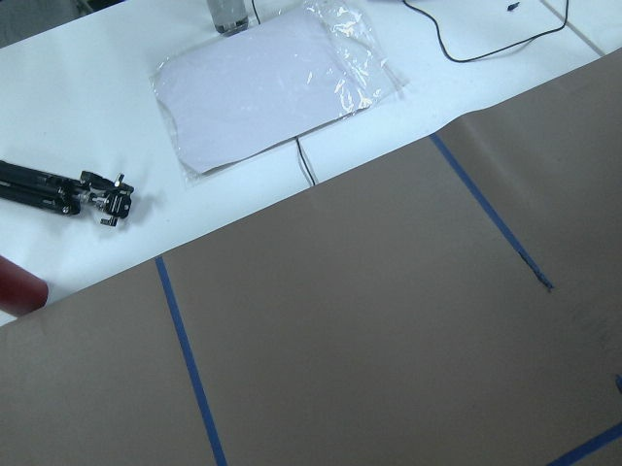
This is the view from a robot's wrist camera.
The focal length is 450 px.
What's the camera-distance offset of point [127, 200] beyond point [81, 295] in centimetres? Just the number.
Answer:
16.7
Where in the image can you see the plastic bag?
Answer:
[262, 87]
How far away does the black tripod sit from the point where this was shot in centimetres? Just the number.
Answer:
73.4
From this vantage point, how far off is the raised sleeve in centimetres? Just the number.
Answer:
raised sleeve not visible
